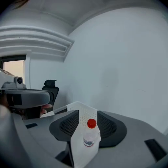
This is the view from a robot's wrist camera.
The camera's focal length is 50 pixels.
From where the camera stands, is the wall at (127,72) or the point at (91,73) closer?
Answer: wall at (127,72)
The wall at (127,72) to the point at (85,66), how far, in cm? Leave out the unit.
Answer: 63.3
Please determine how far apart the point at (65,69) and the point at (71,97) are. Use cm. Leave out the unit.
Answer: 77.5
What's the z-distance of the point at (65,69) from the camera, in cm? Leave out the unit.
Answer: 132.8
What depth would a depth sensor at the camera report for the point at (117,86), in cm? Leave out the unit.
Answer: 51.0
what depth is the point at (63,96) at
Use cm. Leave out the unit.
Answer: 152.1
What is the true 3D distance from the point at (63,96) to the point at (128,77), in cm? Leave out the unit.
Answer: 166.9
